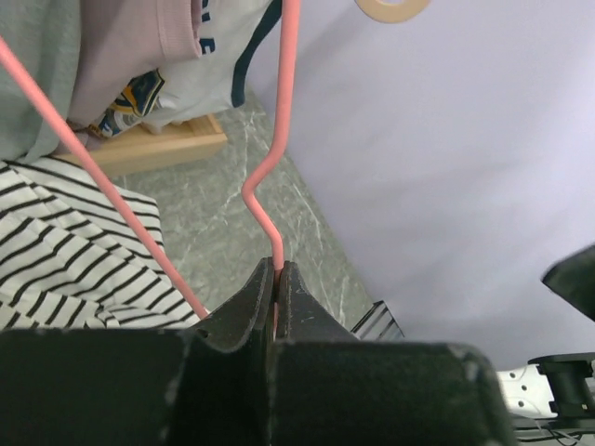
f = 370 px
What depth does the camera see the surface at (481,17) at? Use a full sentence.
Relative to the camera, the surface at (481,17) sits at a depth of 22.9 inches.
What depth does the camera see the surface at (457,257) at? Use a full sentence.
Relative to the camera, the surface at (457,257) sits at a depth of 27.4 inches.
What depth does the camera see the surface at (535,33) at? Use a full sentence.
Relative to the camera, the surface at (535,33) sits at a depth of 21.6 inches.
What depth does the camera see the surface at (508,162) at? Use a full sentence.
Relative to the camera, the surface at (508,162) sits at a depth of 24.0 inches.
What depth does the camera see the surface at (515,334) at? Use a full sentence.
Relative to the camera, the surface at (515,334) sits at a depth of 26.5 inches.
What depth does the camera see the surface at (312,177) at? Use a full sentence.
Relative to the camera, the surface at (312,177) sits at a depth of 32.4 inches.
